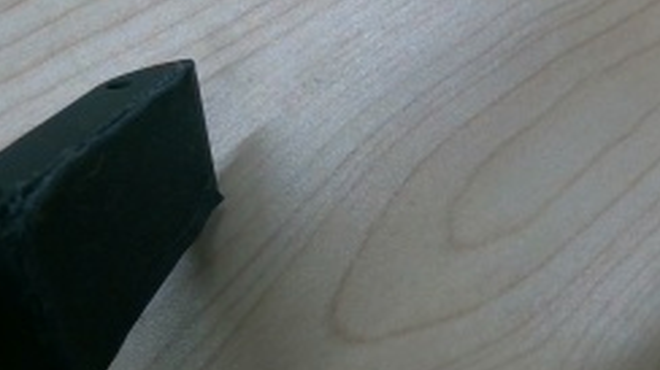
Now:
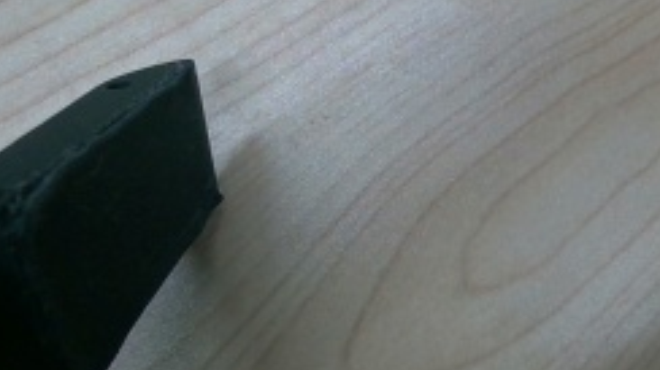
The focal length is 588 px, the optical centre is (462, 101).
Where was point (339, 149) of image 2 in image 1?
[330, 112]
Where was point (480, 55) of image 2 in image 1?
[469, 23]
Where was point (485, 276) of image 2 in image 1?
[471, 235]
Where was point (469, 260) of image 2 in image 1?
[455, 219]
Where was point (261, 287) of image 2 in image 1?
[252, 243]
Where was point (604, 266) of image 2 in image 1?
[588, 226]
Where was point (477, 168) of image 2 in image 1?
[465, 132]
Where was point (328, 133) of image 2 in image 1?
[320, 97]
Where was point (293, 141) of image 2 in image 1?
[286, 104]
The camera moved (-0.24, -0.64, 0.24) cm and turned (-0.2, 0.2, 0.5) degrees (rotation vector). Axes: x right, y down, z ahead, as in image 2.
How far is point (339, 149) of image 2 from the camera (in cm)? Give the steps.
In image 1: (330, 112)
Lens distortion: small
With the camera's turn undone = (330, 112) rotated by (0.2, -0.2, -0.5) degrees = (328, 111)
Shift in y = 111 - 149 = -38 px
Pixels from centre = 111 - 101 = 10 px
Depth = (focal length * move down - pixels from centre * move ahead) / shift = (588 * (-0.64) - 10 * 0.24) / (-38) = (-376.32 - 2.4) / (-38) = -378.72 / (-38) = 10.0 cm
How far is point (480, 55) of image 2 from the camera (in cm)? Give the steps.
In image 1: (469, 23)
Lens distortion: small
With the camera's turn undone = (469, 23) rotated by (0.2, -0.2, -0.5) degrees = (466, 21)
Shift in y = 21 - 55 = -34 px
Pixels from centre = 21 - 101 = -80 px
Depth = (focal length * move down - pixels from centre * move ahead) / shift = (588 * (-0.64) - (-80) * 0.24) / (-34) = (-376.32 - (-19.2)) / (-34) = -357.12 / (-34) = 10.5 cm
